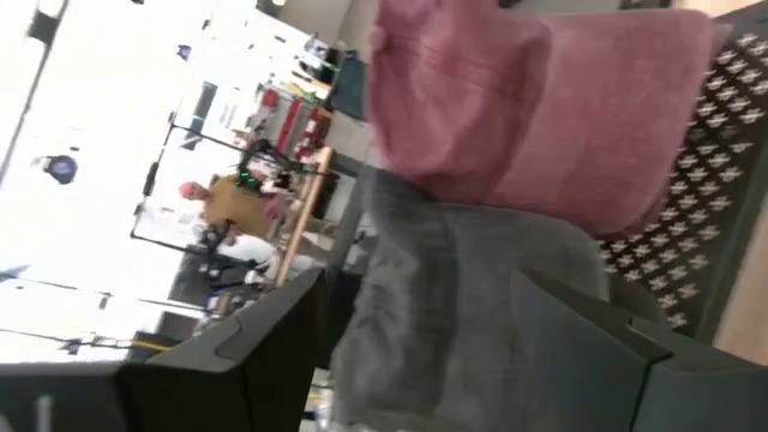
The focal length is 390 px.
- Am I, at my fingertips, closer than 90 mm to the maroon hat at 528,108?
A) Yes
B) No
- B
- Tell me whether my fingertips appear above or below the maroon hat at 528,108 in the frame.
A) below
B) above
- A
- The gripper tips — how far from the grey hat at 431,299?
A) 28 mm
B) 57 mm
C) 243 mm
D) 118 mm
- D
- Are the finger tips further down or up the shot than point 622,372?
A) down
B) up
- B
